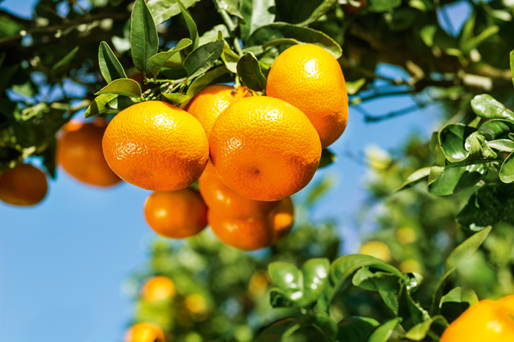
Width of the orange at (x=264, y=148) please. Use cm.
6.3
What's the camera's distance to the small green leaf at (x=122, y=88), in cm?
30.3
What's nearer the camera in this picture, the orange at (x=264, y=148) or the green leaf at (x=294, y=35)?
orange
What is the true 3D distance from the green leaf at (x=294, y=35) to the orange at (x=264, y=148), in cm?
9.8
